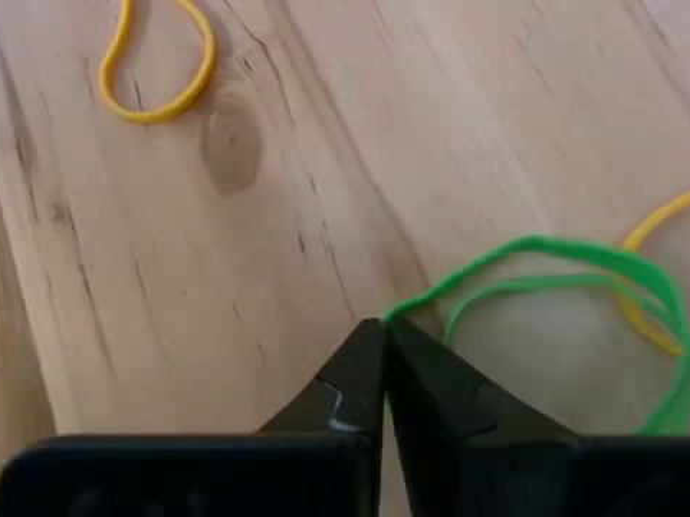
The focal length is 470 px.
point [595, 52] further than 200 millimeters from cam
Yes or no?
no
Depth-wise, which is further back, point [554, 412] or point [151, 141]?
Point [151, 141] is more distant.
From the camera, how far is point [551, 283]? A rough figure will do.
Around 110 millimeters.
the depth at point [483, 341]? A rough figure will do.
About 109 millimeters from the camera.
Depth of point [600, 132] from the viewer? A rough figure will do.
Looks like 114 millimeters.
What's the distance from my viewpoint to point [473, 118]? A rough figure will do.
About 118 millimeters from the camera.
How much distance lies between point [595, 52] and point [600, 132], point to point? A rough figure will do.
About 22 millimeters, straight-line.
